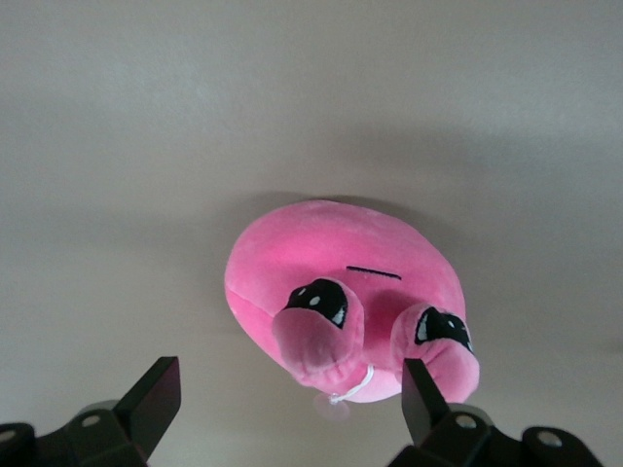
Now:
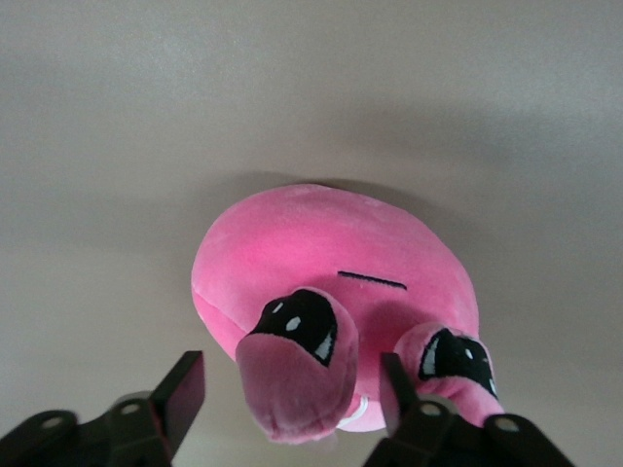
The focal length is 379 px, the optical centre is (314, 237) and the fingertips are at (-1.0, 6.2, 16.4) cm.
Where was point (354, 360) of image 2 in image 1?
[361, 329]
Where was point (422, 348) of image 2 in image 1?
[416, 322]
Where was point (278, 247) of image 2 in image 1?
[299, 249]
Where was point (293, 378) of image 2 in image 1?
[317, 335]
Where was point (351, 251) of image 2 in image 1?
[357, 251]
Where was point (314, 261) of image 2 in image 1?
[328, 259]
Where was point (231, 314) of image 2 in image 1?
[261, 305]
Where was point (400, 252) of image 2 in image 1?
[395, 251]
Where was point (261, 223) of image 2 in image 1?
[283, 231]
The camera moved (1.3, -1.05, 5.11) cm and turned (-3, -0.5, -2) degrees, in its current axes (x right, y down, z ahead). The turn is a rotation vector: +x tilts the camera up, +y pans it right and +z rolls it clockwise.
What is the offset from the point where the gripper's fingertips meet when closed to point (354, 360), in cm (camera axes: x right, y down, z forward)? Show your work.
Same point in image 1: (361, 329)
Lens distortion: small
Without the rotation = (361, 329) rotated by (3, 0.5, 2) degrees = (361, 310)
Disparity in y = 310 - 360 = -50 px
Pixels from centre = 310 - 237 = 73 px
Depth = (focal length * move down - pixels from centre * move ahead) / disparity = (379 * (-1.05) - 73 * 5.11) / (-50) = (-397.95 - 373.03) / (-50) = -770.98 / (-50) = 15.4 cm
Right of the camera = (x - centre x) * depth / focal length = (354 - 314) * 15.4 / 379 = 1.6 cm
Down from the camera = (y - centre y) * depth / focal length = (360 - 237) * 15.4 / 379 = 5.0 cm
Offset = (right, down, depth) - fingertips = (1.6, 5.0, 15.4) - (-1.0, 6.2, 16.4) = (2.6, -1.2, -1.0) cm
Between the fingers? maybe
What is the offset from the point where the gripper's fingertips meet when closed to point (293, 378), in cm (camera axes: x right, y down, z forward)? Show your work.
Same point in image 1: (317, 335)
Lens distortion: small
Without the rotation = (317, 335) rotated by (3, 0.5, 2) degrees = (317, 314)
Disparity in y = 314 - 378 = -64 px
Pixels from centre = 314 - 237 = 77 px
Depth = (focal length * move down - pixels from centre * move ahead) / disparity = (379 * (-1.05) - 77 * 5.11) / (-64) = (-397.95 - 393.47) / (-64) = -791.42 / (-64) = 12.4 cm
Right of the camera = (x - centre x) * depth / focal length = (293 - 314) * 12.4 / 379 = -0.7 cm
Down from the camera = (y - centre y) * depth / focal length = (378 - 237) * 12.4 / 379 = 4.6 cm
Offset = (right, down, depth) - fingertips = (-0.7, 4.6, 12.4) - (-1.0, 6.2, 16.4) = (0.3, -1.6, -4.0) cm
Between the fingers? no
